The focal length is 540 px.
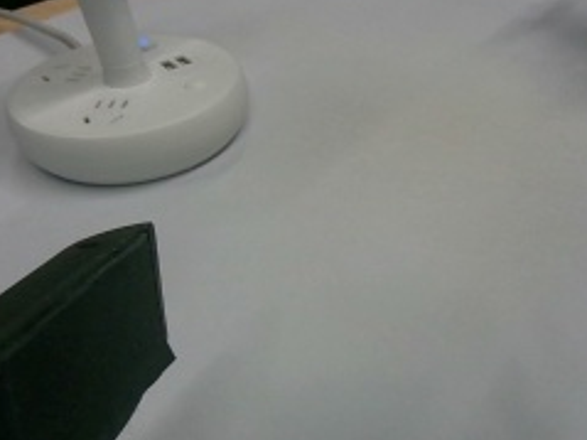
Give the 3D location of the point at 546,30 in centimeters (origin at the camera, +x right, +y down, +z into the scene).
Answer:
(19.1, -14.4, 38.0)

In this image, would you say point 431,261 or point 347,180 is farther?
point 347,180

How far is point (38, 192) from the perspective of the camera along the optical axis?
27.3 cm

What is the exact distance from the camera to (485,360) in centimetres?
17.8

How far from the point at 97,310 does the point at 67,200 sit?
0.675 feet

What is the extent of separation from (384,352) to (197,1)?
0.376 metres

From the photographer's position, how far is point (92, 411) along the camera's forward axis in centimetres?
7.6

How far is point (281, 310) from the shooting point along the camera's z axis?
20.4cm

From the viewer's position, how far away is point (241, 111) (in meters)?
0.290

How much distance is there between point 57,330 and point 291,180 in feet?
0.654

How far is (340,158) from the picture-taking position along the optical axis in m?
0.277

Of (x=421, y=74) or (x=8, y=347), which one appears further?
(x=421, y=74)

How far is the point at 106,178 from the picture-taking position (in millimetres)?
264

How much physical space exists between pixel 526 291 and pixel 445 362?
48 millimetres

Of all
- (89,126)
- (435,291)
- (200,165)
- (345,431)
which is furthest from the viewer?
(200,165)

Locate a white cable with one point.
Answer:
(42, 28)

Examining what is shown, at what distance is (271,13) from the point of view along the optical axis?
436 mm

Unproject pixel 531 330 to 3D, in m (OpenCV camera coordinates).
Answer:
(0.087, 0.041, 0.185)
